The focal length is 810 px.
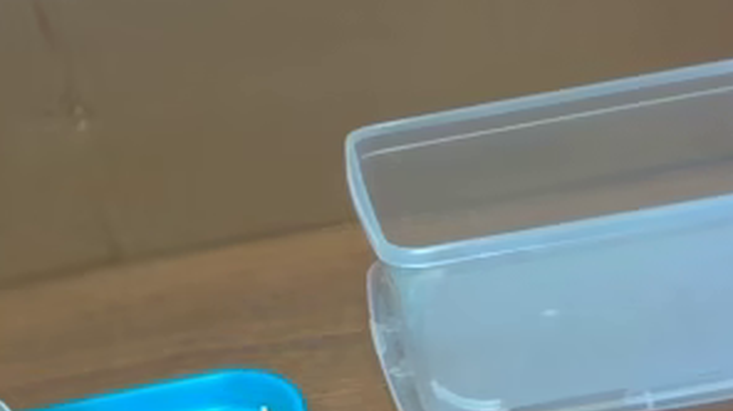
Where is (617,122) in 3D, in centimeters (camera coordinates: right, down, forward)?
(15.3, -5.0, 50.8)

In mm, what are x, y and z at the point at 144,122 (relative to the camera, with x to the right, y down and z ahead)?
(-165, -61, 591)

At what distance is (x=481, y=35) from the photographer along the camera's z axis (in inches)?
23.37

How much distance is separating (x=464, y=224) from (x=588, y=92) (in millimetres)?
109

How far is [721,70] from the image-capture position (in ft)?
1.67

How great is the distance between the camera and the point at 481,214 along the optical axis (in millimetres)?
514

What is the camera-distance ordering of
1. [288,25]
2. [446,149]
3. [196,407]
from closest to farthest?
[196,407]
[446,149]
[288,25]

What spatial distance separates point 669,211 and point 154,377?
30.3 cm

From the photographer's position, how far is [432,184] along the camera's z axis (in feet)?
1.63

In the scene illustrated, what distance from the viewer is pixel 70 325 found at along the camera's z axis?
1.803ft

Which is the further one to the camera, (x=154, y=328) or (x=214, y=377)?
(x=154, y=328)

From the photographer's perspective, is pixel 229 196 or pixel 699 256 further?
pixel 229 196

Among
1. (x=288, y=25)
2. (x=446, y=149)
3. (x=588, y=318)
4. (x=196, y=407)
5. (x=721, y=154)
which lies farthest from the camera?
(x=288, y=25)

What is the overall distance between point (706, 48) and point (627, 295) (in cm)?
32.7

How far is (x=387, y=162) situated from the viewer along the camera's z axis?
0.49 m

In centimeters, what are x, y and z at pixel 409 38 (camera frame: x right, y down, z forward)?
(3.0, -11.9, 58.8)

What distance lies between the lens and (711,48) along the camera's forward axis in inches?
24.27

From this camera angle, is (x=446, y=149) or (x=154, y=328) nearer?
(x=446, y=149)

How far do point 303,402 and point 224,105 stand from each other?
0.26 meters

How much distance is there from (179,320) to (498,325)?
0.826ft

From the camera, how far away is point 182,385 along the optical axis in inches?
16.87

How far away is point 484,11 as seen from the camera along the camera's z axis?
586 millimetres

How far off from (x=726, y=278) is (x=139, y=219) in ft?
1.39
